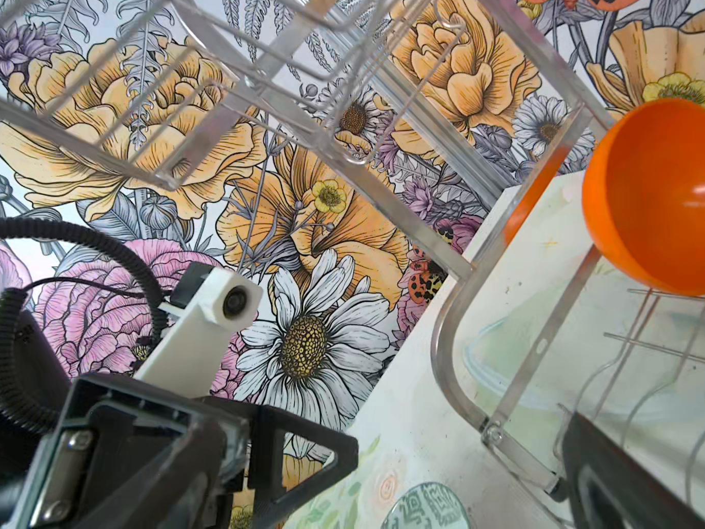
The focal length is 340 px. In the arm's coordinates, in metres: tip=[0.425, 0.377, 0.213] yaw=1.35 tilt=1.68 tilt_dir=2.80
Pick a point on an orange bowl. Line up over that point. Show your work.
Orange bowl: at (672, 183)
Spot straight below the gripper: below the image
Error right in the image ~ 0.158 m
Error up in the image ~ 0.151 m
Image right, in the arm's axes = (cos(yaw), sin(yaw)) = (cos(1.35), sin(1.35)) = (0.219, 0.976)
Image up, in the arm's axes = (-sin(yaw), cos(yaw)) = (-0.976, 0.219)
Move = error right * image right + error up * image up = 0.158 * (0.219, 0.976) + 0.151 * (-0.976, 0.219) = (-0.113, 0.187) m
Target = tip + move = (0.425, 0.377) + (-0.113, 0.187) = (0.312, 0.564) m
Distance to move = sqrt((-0.113)**2 + 0.187**2) = 0.218 m
Lined up before moving (within 0.02 m)? 0.218 >= 0.02, so no
